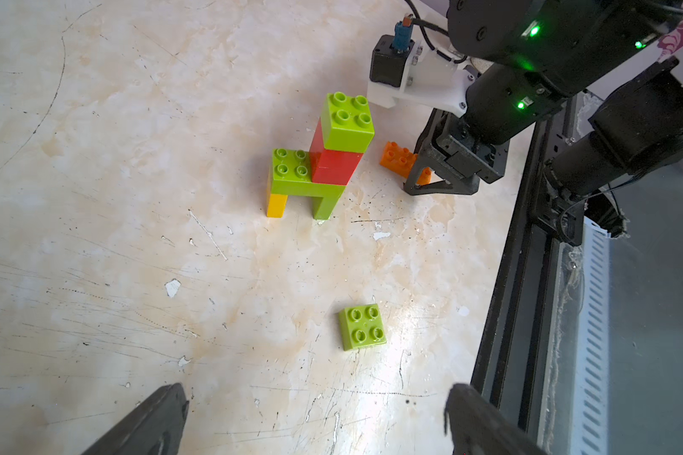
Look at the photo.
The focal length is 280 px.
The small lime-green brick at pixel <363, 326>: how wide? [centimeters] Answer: 3.6
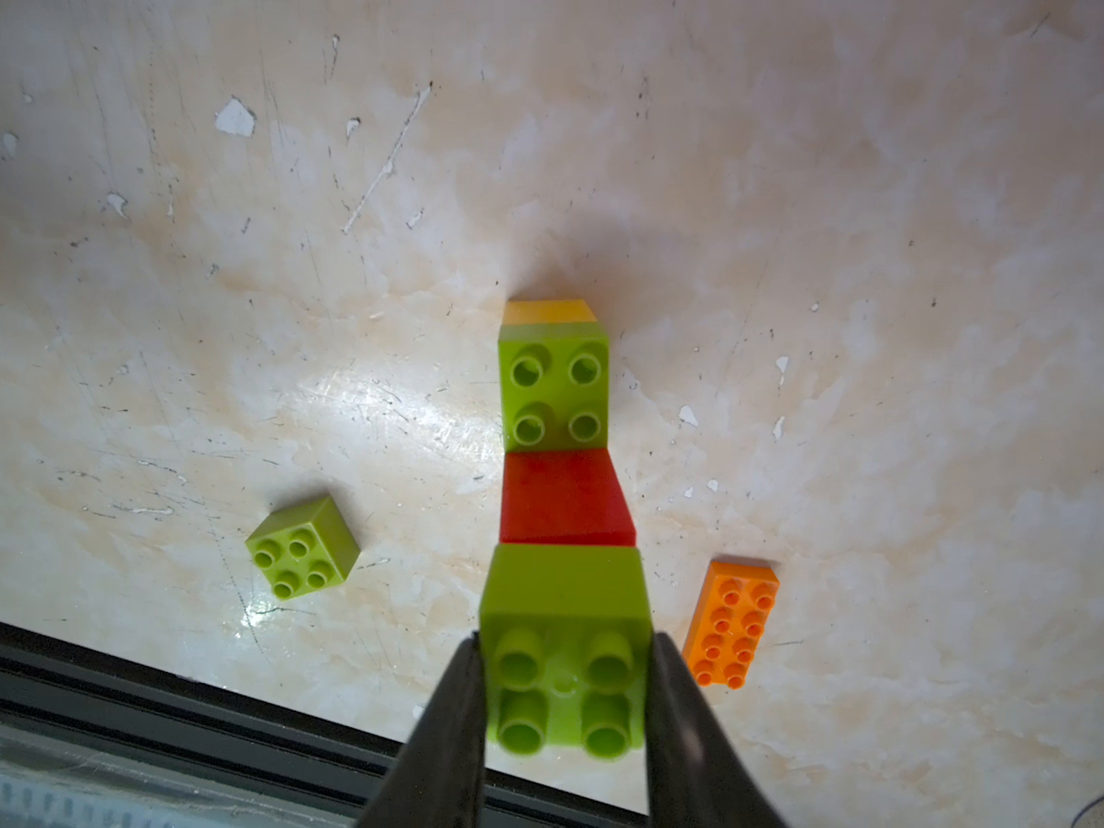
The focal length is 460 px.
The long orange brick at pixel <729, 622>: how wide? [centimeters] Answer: 3.5
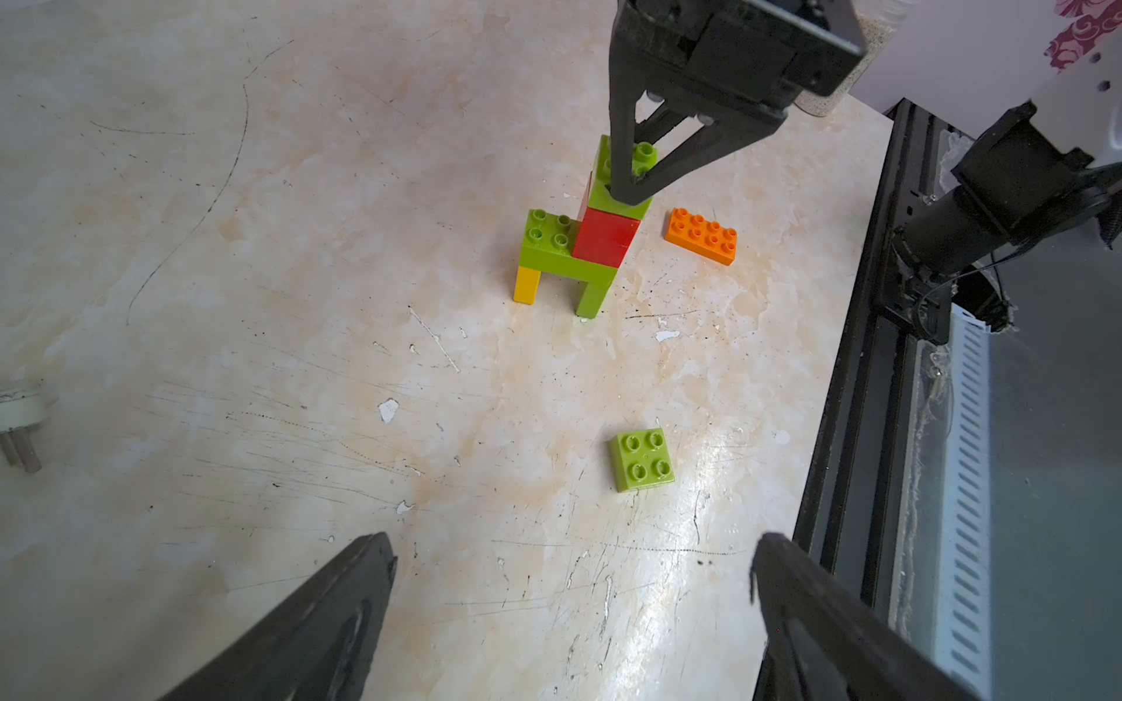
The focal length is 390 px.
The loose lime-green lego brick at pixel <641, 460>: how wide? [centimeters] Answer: 3.6
